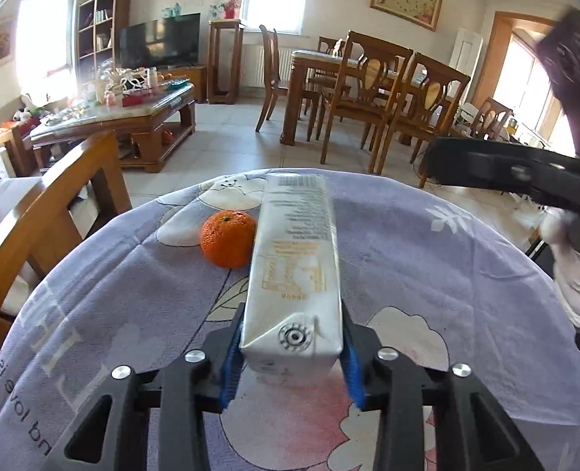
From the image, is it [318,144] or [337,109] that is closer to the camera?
[337,109]

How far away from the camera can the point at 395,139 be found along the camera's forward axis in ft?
8.36

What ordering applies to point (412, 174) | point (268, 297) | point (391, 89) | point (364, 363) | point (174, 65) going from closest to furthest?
point (364, 363) → point (268, 297) → point (391, 89) → point (412, 174) → point (174, 65)

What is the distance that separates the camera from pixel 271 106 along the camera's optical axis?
89.70 inches

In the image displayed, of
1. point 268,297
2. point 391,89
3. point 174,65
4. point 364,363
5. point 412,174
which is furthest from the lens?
point 174,65

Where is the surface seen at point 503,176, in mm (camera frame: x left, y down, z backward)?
(-77, -23, -65)

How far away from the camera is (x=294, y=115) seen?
1816 mm

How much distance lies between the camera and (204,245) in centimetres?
15.0

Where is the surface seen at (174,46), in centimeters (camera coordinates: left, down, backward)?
(144.2, -238.9, -226.7)

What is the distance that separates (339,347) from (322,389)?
4.5 cm

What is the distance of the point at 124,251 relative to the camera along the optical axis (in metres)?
0.15

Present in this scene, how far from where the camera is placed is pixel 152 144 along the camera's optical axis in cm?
136.3

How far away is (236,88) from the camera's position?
8.777 feet

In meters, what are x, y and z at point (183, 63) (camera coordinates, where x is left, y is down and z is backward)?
(1.341, -2.192, -2.449)

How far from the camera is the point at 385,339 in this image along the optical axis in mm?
132

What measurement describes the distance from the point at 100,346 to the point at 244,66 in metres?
3.42

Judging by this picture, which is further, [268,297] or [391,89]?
[391,89]

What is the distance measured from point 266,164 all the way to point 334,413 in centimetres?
169.5

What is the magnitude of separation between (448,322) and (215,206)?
0.643 feet

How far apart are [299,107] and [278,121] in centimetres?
58.8

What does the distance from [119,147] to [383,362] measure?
78.45 inches

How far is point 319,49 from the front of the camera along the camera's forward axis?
247.7 cm

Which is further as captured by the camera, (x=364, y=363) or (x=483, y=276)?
(x=483, y=276)
